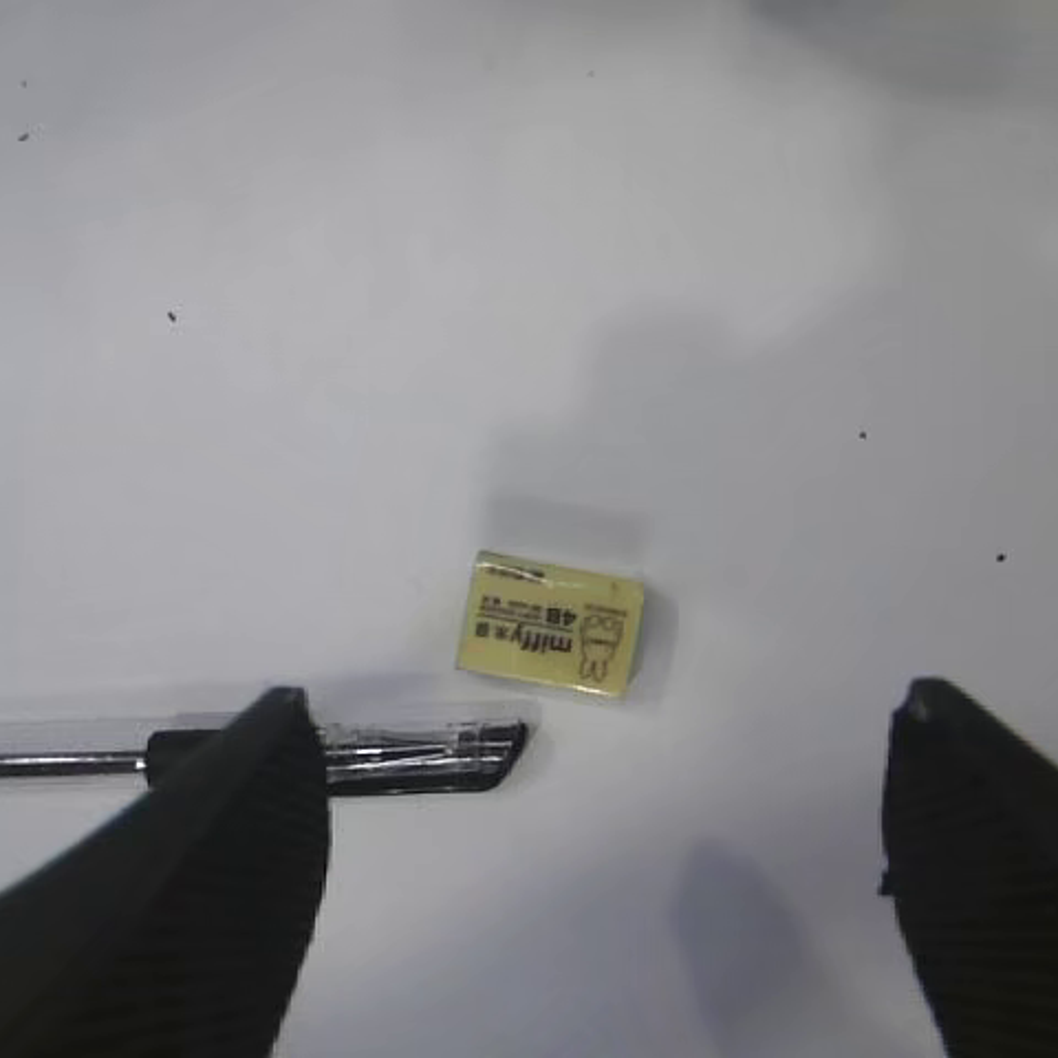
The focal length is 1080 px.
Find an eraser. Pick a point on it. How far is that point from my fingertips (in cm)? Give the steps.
Where the fingertips would meet: at (603, 713), depth ≈ 12.1 cm
Eraser: at (549, 627), depth ≈ 19.9 cm
Forward = object depth − fingertip depth = 19.9 − 12.1 = 7.8 cm
Right of the fingertips ≈ -1.1 cm
Down from the fingertips ≈ 0.0 cm
Straight-line distance = √(forward² + right² + down²) = √(7.8² + (-1.1)² + 0.0²) = 7.9 cm
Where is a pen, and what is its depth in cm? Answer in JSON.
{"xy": [417, 761], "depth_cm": 20.1}
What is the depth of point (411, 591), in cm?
21.0
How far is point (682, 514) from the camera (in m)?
0.213
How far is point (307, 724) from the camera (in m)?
0.108
